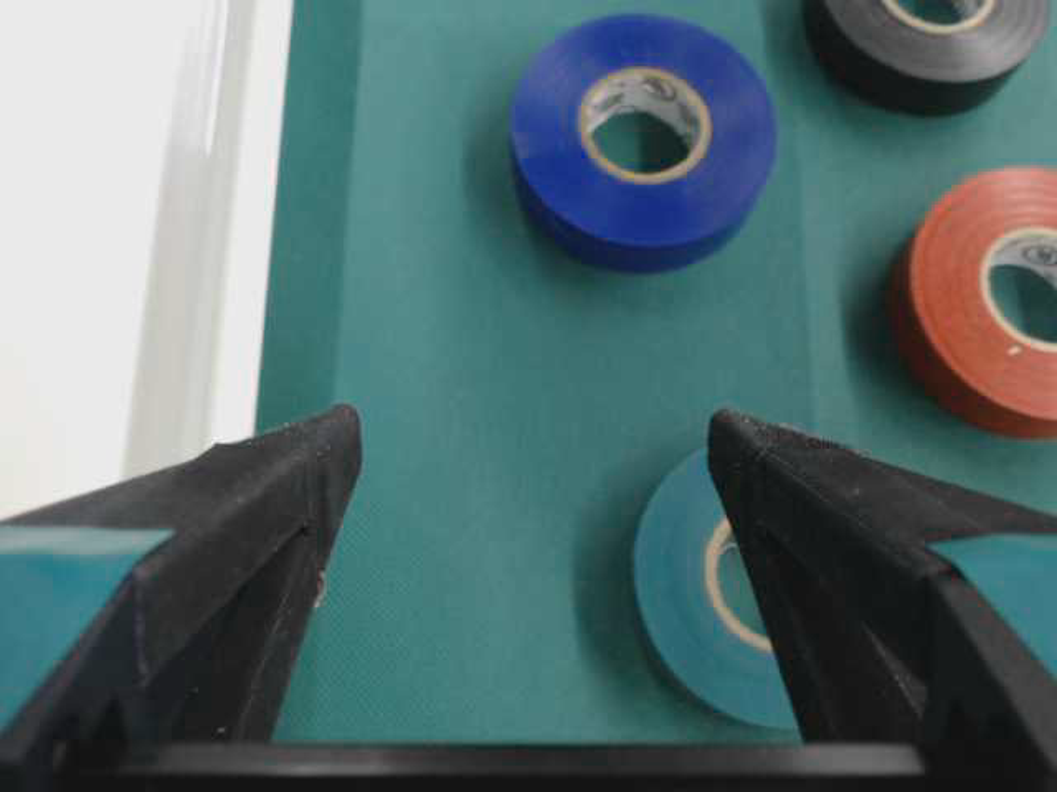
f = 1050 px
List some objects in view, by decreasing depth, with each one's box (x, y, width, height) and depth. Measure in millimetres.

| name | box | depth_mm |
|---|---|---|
| black tape roll | [804, 0, 246, 114] | 302 |
| white plastic tray | [0, 0, 291, 516] | 300 |
| blue tape roll | [510, 15, 266, 257] | 282 |
| red tape roll | [890, 168, 167, 271] | 273 |
| blue tape roll | [634, 450, 162, 279] | 247 |

